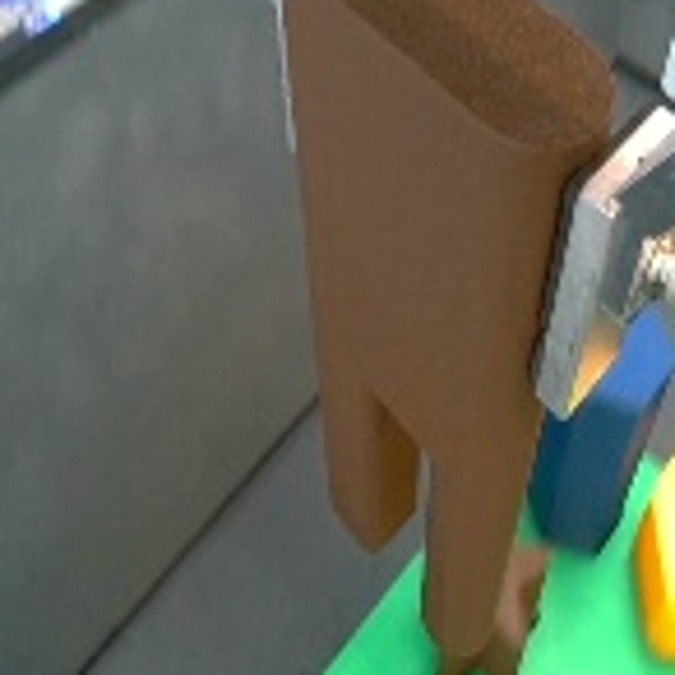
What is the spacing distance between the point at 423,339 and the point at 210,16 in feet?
1.122

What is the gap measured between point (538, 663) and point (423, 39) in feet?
0.911

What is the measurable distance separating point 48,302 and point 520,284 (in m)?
0.331

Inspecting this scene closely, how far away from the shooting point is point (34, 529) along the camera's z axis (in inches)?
15.38

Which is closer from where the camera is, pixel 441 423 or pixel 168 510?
pixel 441 423

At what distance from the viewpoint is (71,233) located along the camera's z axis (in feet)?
1.323

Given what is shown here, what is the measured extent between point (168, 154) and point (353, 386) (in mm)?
276

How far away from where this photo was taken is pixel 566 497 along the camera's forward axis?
332 millimetres

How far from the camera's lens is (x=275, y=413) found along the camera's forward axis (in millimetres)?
458

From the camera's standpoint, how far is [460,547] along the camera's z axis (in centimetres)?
18.5

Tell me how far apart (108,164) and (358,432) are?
268 millimetres

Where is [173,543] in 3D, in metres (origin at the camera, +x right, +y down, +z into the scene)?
(-0.095, 0.090, 0.425)

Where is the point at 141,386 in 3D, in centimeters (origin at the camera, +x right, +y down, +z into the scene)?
(-11.1, 2.1, 41.9)

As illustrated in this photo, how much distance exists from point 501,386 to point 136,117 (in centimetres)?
33.3

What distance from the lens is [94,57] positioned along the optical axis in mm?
413

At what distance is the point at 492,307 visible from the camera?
0.126 metres

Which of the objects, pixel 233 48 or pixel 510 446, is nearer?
pixel 510 446

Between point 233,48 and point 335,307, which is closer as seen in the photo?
point 335,307

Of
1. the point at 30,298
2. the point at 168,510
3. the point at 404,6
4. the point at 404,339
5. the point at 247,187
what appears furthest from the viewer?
the point at 247,187

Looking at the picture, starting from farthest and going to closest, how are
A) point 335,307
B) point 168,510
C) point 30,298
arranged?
1. point 168,510
2. point 30,298
3. point 335,307

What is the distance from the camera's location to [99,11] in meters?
0.419

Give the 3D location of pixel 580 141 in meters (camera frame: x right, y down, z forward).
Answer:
(0.035, -0.021, 0.103)

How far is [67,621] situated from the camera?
397 millimetres
